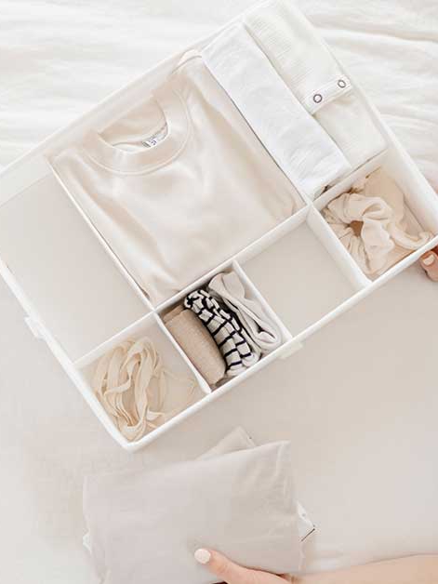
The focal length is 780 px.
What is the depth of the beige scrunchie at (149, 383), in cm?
89.8
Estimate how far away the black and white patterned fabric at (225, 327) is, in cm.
88.6
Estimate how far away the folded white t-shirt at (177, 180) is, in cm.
89.6
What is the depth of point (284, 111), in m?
0.885
